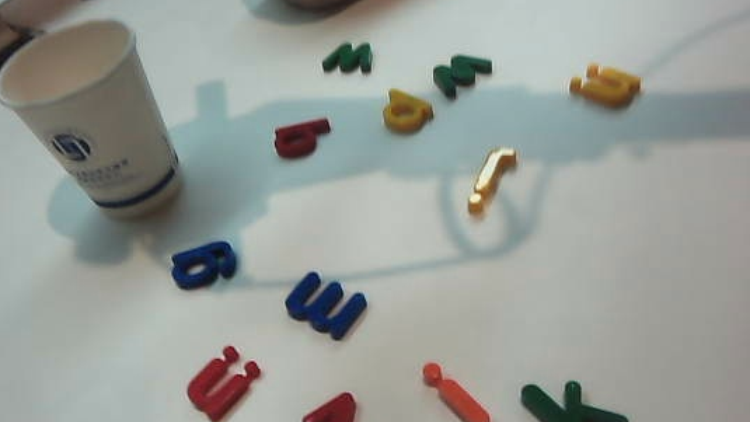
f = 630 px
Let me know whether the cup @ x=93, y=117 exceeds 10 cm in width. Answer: nope
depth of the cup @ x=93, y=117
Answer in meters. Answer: ~0.300 m
